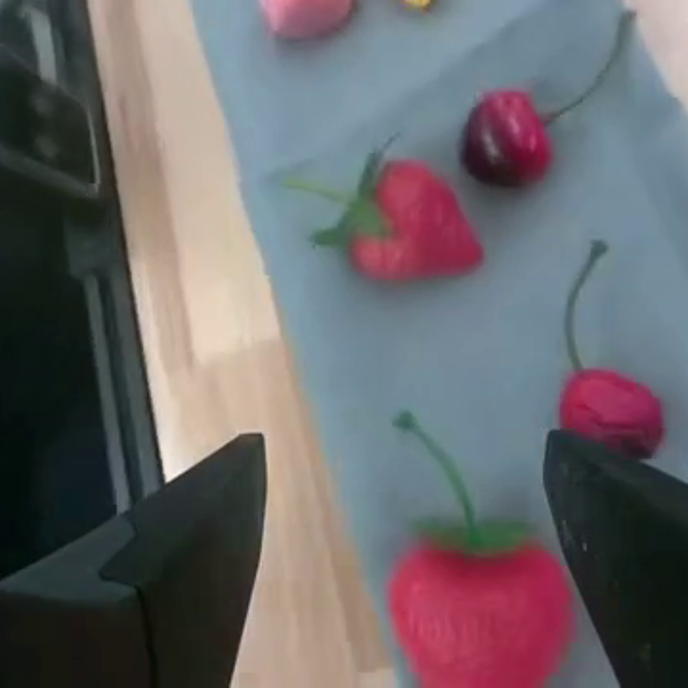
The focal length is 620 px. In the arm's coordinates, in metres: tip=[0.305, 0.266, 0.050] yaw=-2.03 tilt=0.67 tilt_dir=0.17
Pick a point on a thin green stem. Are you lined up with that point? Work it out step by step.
Thin green stem: at (599, 249)
Spot straight below the gripper: (476, 452)
Offset right in the image ≈ 0.031 m
Offset up in the image ≈ 0.050 m
Image right, in the arm's axes = (cos(yaw), sin(yaw)) = (cos(-2.03), sin(-2.03)) = (-0.443, -0.896)
Image up, in the arm's axes = (-sin(yaw), cos(yaw)) = (0.896, -0.443)
Move = offset right × image right + offset up × image up = 0.031 × (-0.443, -0.896) + 0.050 × (0.896, -0.443) = (0.031, -0.050) m
New position = tip + move = (0.305, 0.266) + (0.031, -0.050) = (0.336, 0.216) m
Distance to move = √(0.031² + (-0.050)²) = 0.059 m
Lined up (within 0.02 m)? 0.059 ≥ 0.02, so no
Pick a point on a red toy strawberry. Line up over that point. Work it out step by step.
Red toy strawberry: at (480, 585)
Spot straight below the gripper: (476, 452)
Offset right in the image ≈ 0.005 m
Offset up in the image ≈ -0.026 m
Image right, in the arm's axes = (cos(yaw), sin(yaw)) = (cos(-2.03), sin(-2.03)) = (-0.443, -0.896)
Image up, in the arm's axes = (-sin(yaw), cos(yaw)) = (0.896, -0.443)
Move = offset right × image right + offset up × image up = 0.005 × (-0.443, -0.896) + (-0.026) × (0.896, -0.443) = (-0.026, 0.007) m
New position = tip + move = (0.305, 0.266) + (-0.026, 0.007) = (0.279, 0.273) m
Distance to move = √((-0.026)² + 0.007²) = 0.027 m
Lined up already (within 0.02 m)? 0.027 ≥ 0.02, so no
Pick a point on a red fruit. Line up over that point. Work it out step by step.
Red fruit: at (505, 140)
Spot straight below the gripper: (476, 452)
Offset right in the image ≈ 0.012 m
Offset up in the image ≈ 0.077 m
Image right, in the arm's axes = (cos(yaw), sin(yaw)) = (cos(-2.03), sin(-2.03)) = (-0.443, -0.896)
Image up, in the arm's axes = (-sin(yaw), cos(yaw)) = (0.896, -0.443)
Move = offset right × image right + offset up × image up = 0.012 × (-0.443, -0.896) + 0.077 × (0.896, -0.443) = (0.064, -0.045) m
New position = tip + move = (0.305, 0.266) + (0.064, -0.045) = (0.369, 0.221) m
Distance to move = √(0.064² + (-0.045)²) = 0.078 m
Lined up already (within 0.02 m)? 0.078 ≥ 0.02, so no
